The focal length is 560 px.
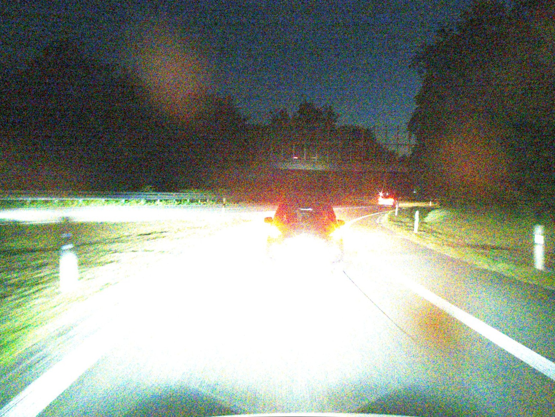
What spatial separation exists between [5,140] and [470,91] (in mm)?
42059

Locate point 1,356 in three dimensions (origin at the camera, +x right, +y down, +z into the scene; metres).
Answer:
(-2.31, 1.17, 4.75)

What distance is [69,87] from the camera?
179 ft

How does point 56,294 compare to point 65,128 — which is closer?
point 56,294

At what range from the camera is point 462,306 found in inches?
341

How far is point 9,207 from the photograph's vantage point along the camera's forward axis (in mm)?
30579

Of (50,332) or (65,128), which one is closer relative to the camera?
(50,332)

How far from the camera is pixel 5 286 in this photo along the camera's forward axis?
351 inches

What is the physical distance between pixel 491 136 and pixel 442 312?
21589 millimetres

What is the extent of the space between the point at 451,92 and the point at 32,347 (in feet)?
112

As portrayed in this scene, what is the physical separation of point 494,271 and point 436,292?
473 centimetres

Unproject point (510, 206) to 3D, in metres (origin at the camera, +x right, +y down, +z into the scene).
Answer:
(12.00, -0.08, 28.55)

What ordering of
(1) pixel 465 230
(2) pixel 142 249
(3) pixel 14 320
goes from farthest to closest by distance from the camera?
(1) pixel 465 230 > (2) pixel 142 249 > (3) pixel 14 320

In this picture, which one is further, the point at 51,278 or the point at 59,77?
the point at 59,77

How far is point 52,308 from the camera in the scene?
689 centimetres

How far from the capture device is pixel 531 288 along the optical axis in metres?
11.1

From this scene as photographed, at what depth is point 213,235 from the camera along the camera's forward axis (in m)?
18.9

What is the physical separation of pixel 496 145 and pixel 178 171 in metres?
61.4

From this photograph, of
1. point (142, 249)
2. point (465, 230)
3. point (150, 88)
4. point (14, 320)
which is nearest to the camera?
point (14, 320)

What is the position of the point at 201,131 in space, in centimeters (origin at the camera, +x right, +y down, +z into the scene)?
(-1018, -980, 7550)

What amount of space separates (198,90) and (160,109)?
353 inches

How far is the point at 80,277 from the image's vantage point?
9558 millimetres

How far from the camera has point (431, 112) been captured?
3614cm
